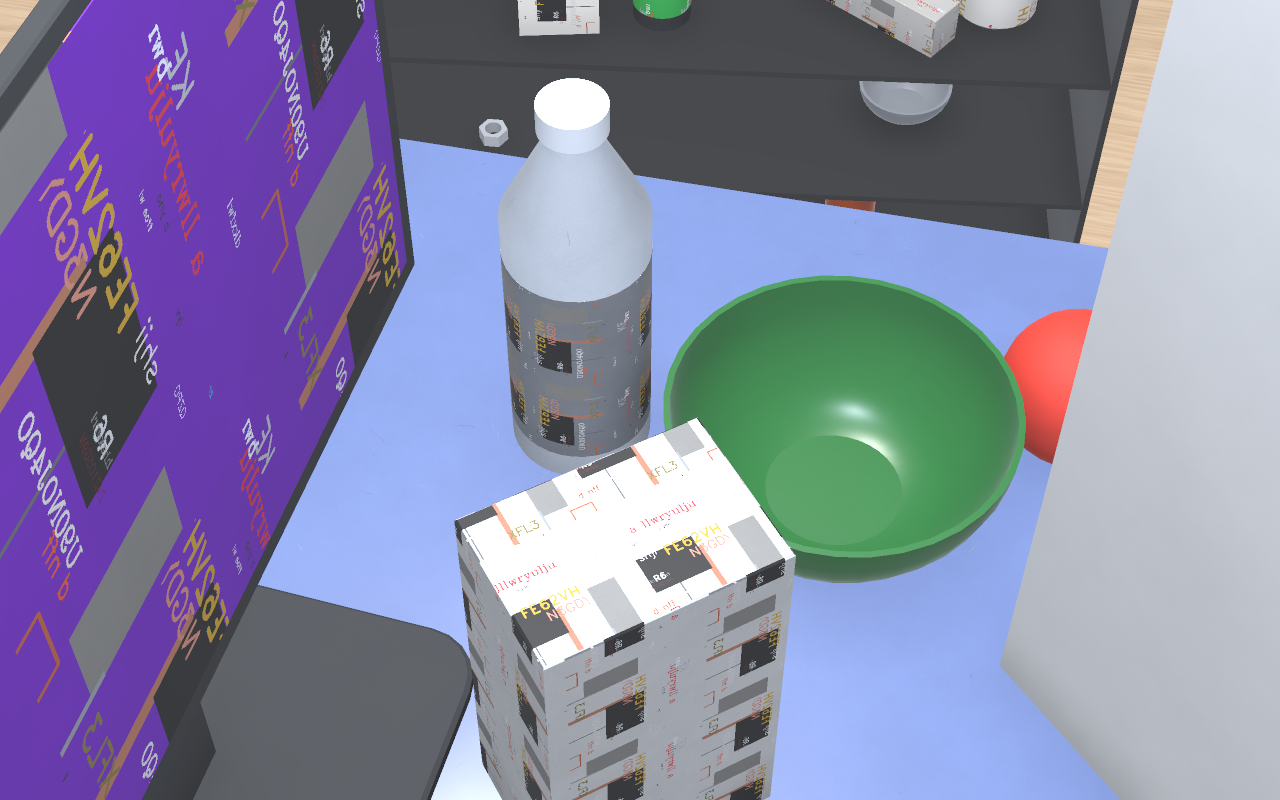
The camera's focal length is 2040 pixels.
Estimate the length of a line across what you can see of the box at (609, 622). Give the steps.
Real size ≈ 12.3 cm
Endpoints: (468, 639), (790, 601)
Size in pixels = √((790 - 468)² + (639 - 601)²) = 324 px
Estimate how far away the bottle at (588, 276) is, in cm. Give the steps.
Real size ≈ 6.3 cm
Endpoints: (502, 276), (651, 276)
Size in pixels = 651 - 502 = 149 px
Distance from the camera = focal length × real size / size in pixels = 2040 × 6.3 / 149 = 86.3 cm
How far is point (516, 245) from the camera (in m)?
0.84
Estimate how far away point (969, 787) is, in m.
0.84
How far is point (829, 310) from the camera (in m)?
0.95
